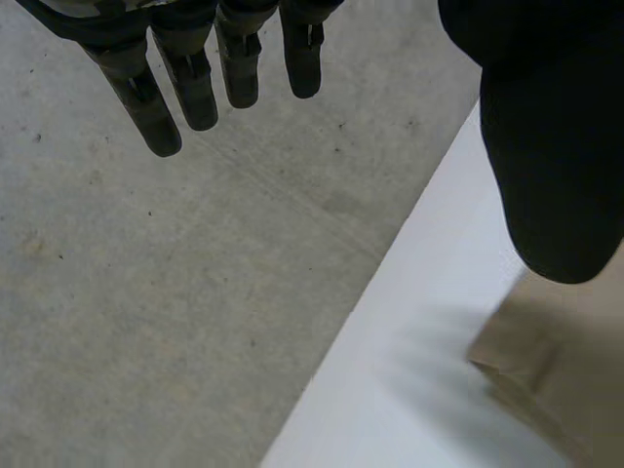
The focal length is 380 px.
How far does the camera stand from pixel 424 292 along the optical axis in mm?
399

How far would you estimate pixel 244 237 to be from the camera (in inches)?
21.64

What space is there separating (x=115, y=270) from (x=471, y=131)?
1.803 ft

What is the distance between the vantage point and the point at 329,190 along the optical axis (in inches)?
22.97

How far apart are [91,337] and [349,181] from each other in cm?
41.9

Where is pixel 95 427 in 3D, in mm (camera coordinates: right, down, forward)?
(-281, 245, 489)

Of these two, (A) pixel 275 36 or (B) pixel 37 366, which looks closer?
(B) pixel 37 366

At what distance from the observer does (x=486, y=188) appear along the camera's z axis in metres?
0.416

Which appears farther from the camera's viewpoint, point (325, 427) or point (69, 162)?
point (69, 162)

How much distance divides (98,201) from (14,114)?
154mm

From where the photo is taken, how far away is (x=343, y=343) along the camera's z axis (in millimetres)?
521

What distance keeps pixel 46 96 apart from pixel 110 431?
45.1cm

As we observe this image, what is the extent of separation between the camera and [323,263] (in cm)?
57.2

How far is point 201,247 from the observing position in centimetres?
53.5

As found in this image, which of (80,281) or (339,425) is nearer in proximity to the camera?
(339,425)

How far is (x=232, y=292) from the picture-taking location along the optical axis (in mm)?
540

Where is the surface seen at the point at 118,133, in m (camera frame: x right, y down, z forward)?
(-0.268, -0.143, 0.523)

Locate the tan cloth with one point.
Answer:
(556,381)
